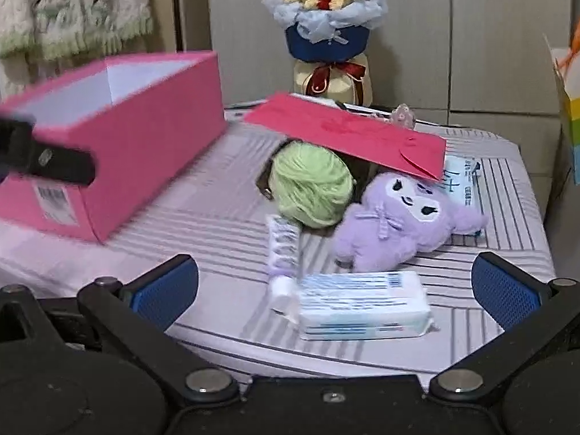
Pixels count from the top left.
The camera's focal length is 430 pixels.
I'm about to grab the green yarn ball. How wide is it (inches)? Just the number.

2.7

Need depth of the pink box from the camera. Use inches. Just the number.

15.0

What's the camera depth reading for the green yarn ball (inches)? Just the number.

12.9

